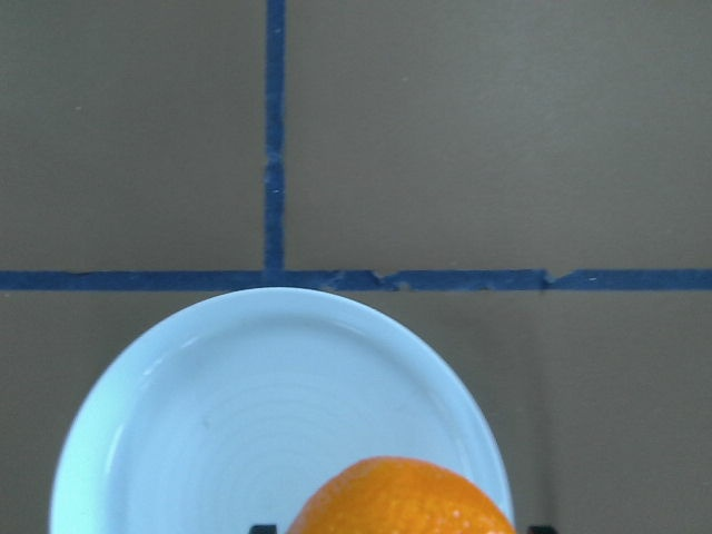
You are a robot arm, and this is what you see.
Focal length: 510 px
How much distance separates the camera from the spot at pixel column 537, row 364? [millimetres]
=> 234mm
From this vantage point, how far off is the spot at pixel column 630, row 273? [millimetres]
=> 237mm
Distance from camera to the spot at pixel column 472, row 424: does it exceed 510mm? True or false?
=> false
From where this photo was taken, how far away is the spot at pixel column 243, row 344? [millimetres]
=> 234mm
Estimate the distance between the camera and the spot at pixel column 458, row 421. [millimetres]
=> 220mm
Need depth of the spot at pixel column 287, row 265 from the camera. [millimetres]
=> 248mm
